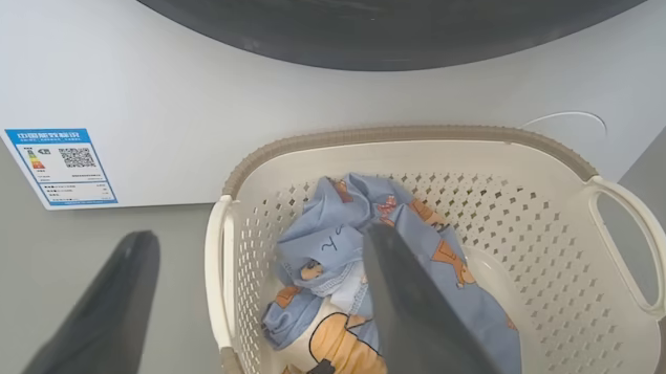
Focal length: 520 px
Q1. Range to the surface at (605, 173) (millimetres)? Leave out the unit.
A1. 524

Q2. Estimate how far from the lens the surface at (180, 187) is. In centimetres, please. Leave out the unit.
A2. 46.0

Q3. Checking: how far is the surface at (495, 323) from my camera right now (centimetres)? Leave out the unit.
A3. 39.8

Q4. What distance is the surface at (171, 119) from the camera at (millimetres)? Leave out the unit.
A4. 388

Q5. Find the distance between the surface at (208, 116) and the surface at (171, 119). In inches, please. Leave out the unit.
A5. 1.1

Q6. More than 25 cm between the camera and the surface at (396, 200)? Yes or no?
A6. yes

